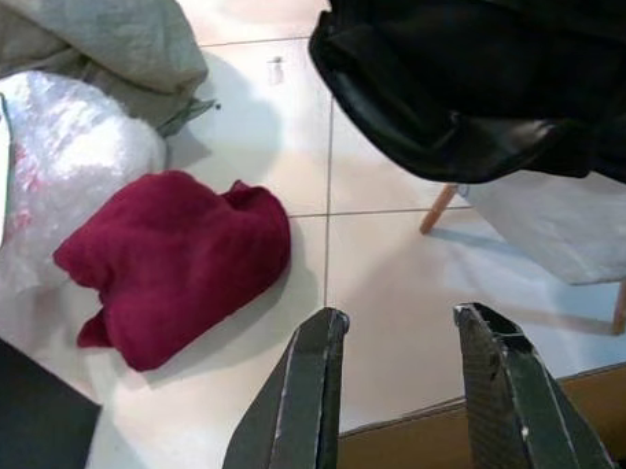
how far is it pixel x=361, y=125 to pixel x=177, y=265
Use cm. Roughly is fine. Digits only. 40
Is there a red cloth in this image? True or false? True.
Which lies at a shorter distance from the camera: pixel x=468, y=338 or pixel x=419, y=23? pixel x=468, y=338
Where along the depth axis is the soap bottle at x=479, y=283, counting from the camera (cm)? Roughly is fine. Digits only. No soap bottle in this image.
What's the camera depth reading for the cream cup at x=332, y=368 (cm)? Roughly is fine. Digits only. Cream cup not found.
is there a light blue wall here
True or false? False.
